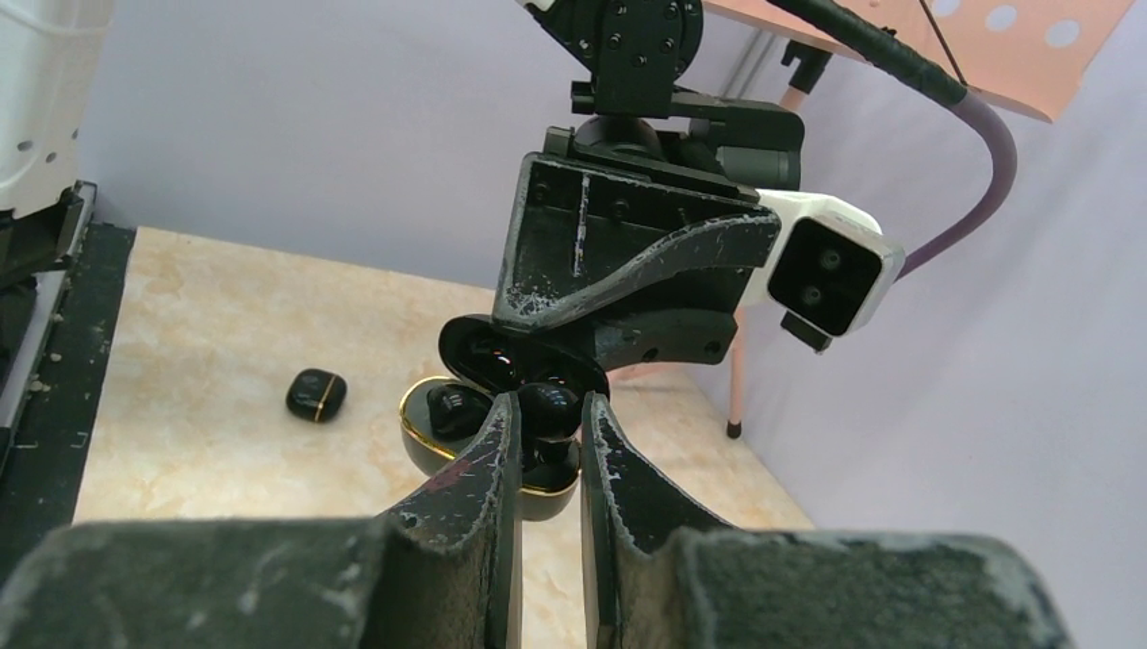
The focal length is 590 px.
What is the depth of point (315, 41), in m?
0.622
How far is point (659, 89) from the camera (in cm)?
26.8
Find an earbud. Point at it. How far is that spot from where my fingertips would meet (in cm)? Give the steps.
Where the fingertips would meet: at (558, 409), depth: about 14.9 cm
Earbud: at (460, 404), depth: about 16.2 cm
Ahead = object depth - fingertip depth = 16.2 - 14.9 = 1.3 cm
Right of the fingertips: about -2.7 cm
Down from the fingertips: about 0.1 cm
Distance = sqrt(ahead^2 + right^2 + down^2) = sqrt(1.3^2 + (-2.7)^2 + 0.1^2) = 3.0 cm
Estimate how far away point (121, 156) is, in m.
0.611
